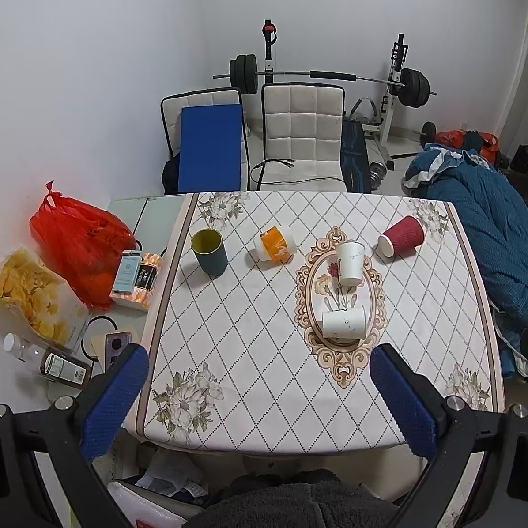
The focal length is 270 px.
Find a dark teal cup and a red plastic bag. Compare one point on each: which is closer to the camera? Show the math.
Dark teal cup: pixel (207, 242), depth ≈ 60.7 cm
Red plastic bag: pixel (82, 239), depth ≈ 54.8 cm
Depths: 54.8 < 60.7
Closer to the camera: red plastic bag
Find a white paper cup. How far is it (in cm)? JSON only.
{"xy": [349, 251], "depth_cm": 59.0}
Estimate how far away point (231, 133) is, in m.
1.133
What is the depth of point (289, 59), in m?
1.669
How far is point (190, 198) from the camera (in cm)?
81.1
